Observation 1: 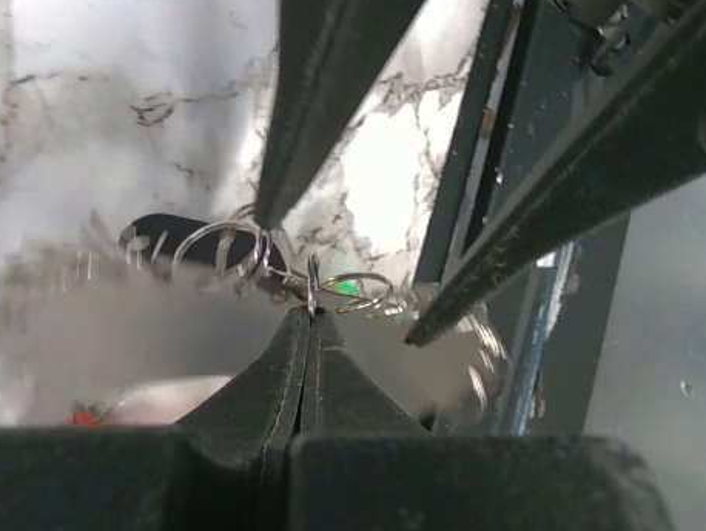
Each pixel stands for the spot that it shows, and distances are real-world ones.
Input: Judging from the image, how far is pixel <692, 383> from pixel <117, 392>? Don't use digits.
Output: Forty-two centimetres
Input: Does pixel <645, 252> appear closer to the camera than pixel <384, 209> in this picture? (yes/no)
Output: No
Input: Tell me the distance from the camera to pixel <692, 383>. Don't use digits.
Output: Forty-four centimetres
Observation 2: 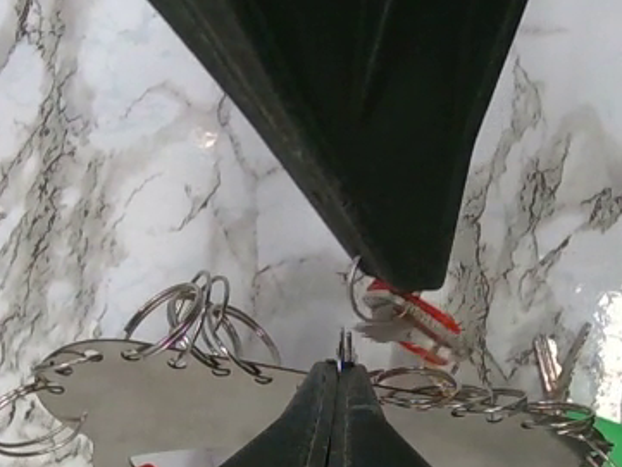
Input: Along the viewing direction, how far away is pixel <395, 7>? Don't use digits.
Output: Eleven centimetres
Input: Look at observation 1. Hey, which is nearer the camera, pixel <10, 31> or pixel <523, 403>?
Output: Pixel <10, 31>
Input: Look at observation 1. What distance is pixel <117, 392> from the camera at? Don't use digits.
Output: Eighteen centimetres
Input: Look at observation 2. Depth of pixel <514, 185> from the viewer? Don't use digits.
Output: Twenty-six centimetres
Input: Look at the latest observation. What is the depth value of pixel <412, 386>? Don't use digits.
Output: Seventeen centimetres
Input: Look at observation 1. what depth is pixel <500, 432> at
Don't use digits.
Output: Thirty centimetres
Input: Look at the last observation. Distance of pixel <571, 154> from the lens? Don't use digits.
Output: Twenty-six centimetres
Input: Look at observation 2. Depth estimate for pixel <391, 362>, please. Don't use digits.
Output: Twenty-four centimetres
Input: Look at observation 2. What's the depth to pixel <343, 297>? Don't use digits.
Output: Twenty-five centimetres
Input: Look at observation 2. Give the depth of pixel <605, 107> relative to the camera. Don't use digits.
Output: Twenty-seven centimetres
